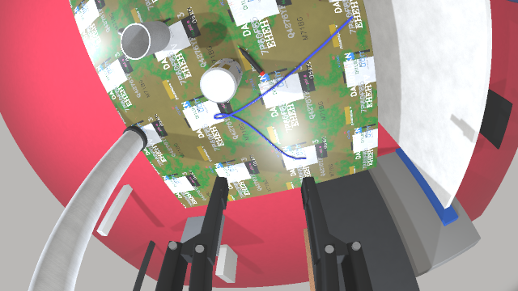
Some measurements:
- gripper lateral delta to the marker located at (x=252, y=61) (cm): left by 3
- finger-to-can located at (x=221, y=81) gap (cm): 28
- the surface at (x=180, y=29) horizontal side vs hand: left
